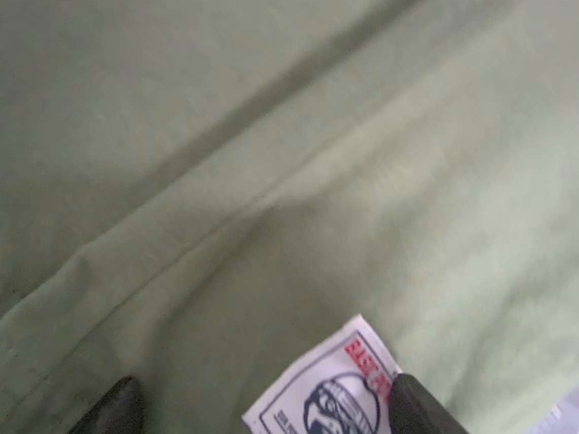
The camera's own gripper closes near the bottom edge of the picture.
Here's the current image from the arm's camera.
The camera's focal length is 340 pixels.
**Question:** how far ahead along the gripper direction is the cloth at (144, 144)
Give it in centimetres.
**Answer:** about 2.7 centimetres

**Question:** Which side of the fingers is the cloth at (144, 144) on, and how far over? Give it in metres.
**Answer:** left: 0.031 metres

